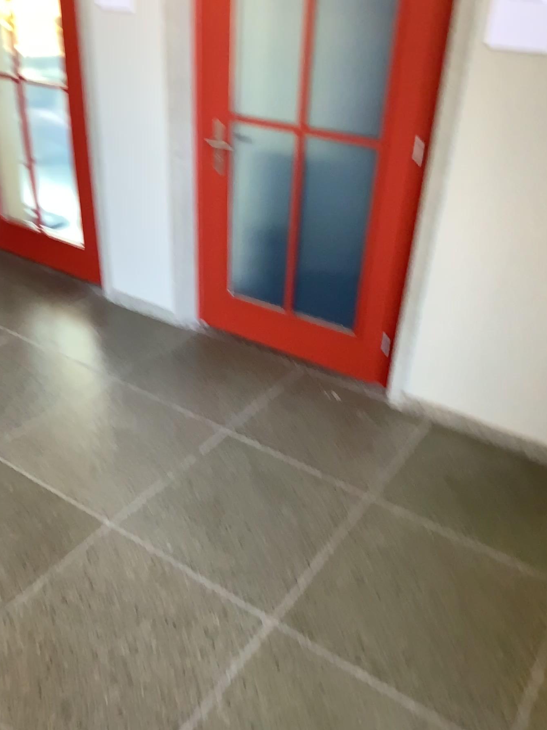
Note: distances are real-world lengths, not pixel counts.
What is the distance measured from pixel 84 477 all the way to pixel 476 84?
6.68 ft

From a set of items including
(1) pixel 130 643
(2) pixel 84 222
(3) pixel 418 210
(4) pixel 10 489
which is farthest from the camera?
(2) pixel 84 222

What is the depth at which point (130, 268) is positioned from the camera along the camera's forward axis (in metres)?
3.66

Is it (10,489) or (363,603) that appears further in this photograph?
(10,489)

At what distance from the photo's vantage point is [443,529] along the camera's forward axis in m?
2.36

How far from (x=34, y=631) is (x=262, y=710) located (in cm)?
71

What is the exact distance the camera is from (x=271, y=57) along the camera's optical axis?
379 cm

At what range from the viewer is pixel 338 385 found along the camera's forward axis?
10.3 feet

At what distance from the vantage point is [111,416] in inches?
112

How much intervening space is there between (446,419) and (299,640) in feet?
4.30

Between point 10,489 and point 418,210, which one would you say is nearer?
point 10,489

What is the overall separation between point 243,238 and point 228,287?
0.96 feet

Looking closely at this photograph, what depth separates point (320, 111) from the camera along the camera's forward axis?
3847 mm

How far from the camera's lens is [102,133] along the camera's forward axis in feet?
11.0

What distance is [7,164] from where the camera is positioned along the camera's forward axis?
412 centimetres

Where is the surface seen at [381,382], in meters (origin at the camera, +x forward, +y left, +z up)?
(3.10, -0.51, -0.08)

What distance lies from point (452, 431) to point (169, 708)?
1666mm

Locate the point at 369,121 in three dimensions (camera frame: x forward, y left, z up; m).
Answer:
(3.62, -0.53, 1.35)

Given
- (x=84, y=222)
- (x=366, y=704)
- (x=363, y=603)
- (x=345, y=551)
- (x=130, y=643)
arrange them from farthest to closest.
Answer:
1. (x=84, y=222)
2. (x=345, y=551)
3. (x=363, y=603)
4. (x=130, y=643)
5. (x=366, y=704)

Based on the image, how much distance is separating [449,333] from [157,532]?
1429 millimetres

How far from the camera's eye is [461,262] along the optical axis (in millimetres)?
2586

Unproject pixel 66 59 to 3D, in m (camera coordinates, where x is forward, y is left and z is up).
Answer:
(3.20, 1.02, 1.50)

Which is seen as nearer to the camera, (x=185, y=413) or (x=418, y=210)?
(x=418, y=210)
